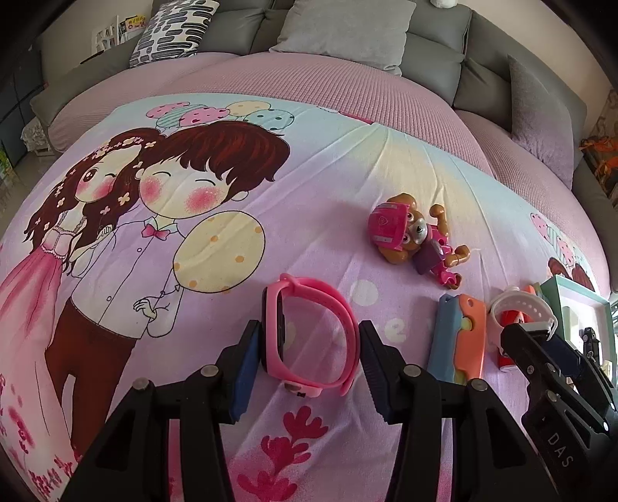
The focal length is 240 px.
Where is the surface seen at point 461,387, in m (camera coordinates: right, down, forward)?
(0.056, 0.044, 0.065)

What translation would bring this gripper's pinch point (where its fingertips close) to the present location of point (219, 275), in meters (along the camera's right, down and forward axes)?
(-0.055, -0.029, 0.011)

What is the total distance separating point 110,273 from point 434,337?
22.7 cm

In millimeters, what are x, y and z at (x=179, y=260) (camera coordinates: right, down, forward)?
(-86, -4, 143)

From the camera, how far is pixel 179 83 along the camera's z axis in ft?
1.12

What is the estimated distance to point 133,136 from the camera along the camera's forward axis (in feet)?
0.65

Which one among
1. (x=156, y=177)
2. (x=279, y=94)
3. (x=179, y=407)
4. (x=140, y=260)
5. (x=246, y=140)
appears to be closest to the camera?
(x=179, y=407)

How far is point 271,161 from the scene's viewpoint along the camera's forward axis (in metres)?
0.19

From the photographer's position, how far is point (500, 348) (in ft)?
0.41

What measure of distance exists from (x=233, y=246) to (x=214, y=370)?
9.4 cm

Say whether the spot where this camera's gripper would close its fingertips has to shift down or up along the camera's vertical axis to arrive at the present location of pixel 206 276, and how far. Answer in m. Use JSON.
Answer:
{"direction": "up", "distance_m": 0.028}

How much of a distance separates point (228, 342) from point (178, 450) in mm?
72

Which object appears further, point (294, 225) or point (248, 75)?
point (248, 75)

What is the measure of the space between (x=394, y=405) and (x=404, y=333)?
3.24 inches

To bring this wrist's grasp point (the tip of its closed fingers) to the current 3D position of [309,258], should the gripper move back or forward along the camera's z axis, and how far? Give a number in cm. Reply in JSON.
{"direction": "forward", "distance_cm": 2.4}

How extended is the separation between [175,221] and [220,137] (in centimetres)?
10.9

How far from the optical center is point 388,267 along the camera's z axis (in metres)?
0.16

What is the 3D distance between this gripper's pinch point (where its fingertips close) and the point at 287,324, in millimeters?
11

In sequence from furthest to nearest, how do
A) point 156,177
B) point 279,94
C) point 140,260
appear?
point 279,94 → point 156,177 → point 140,260

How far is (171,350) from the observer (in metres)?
0.11

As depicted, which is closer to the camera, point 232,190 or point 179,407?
point 179,407

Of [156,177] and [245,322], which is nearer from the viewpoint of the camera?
[245,322]

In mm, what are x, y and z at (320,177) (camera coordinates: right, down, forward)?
(11, -75, 191)

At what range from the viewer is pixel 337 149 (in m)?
0.22

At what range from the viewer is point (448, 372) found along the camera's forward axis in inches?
4.37

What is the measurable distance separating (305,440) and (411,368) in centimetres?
7.1

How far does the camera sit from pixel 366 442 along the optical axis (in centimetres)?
10.1
